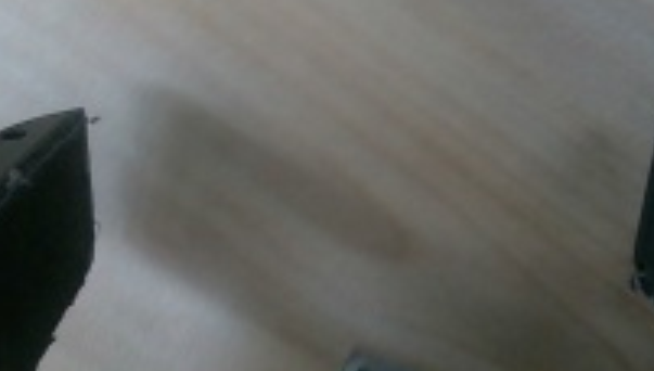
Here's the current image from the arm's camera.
Q1. Can you estimate how far the spot at pixel (613, 193) is from the spot at pixel (327, 268)? I need it in meters. Leave out the unit.
A1. 0.046

Q2. Find out if the spot at pixel (327, 268) is farther than 0.05 meters from the camera
A2. yep

Q3. What depth does the camera see the spot at pixel (170, 37) at? I need it in meters. Leave out the unit.
A3. 0.110

Q4. i need the depth for the spot at pixel (372, 219)
I need it in meters. Leave out the unit.
A4. 0.112

Q5. I'm wondering how far the spot at pixel (372, 219) is from the spot at pixel (323, 144). I need it in meters. Leave out the unit.
A5. 0.014

Q6. Next, the distance between the spot at pixel (528, 349) and the spot at pixel (118, 248). I need it in meters. Leave out the unit.
A6. 0.067

Q7. camera to the spot at pixel (528, 349) distance pls
I need it in meters. Leave out the unit.
A7. 0.114

Q8. So how far away from us is the spot at pixel (323, 144) in this picture? I need it in meters. Leave out the unit.
A8. 0.111

